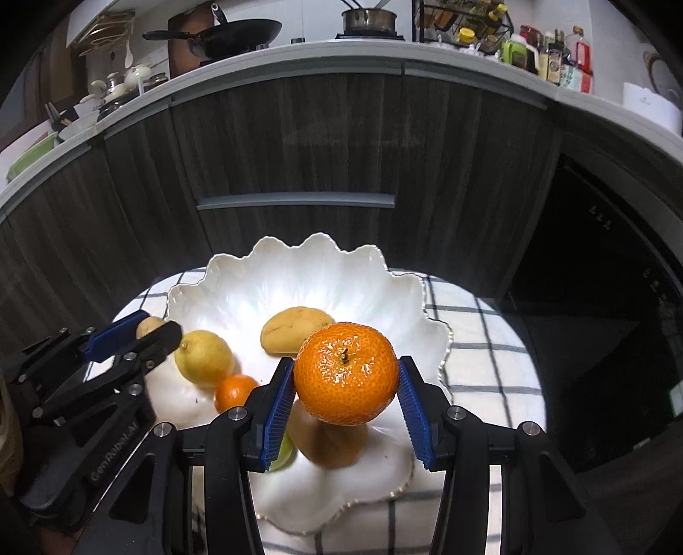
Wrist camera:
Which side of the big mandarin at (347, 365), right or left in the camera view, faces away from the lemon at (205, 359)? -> Right.
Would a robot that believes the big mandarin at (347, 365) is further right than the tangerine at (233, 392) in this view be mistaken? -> No.
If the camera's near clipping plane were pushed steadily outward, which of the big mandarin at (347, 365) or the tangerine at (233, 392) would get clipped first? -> The big mandarin.
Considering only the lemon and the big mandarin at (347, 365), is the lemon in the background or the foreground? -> The background.
